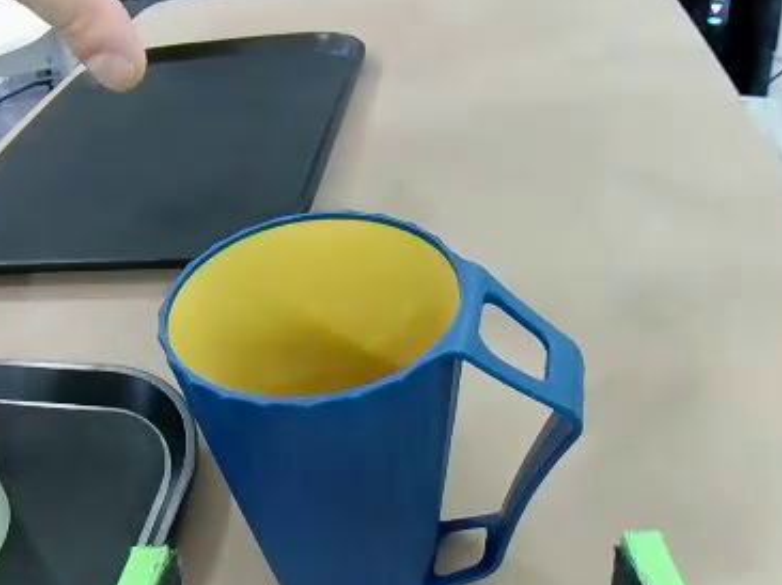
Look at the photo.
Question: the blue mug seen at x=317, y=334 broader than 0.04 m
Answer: yes

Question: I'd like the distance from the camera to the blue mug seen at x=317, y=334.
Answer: 0.244 m

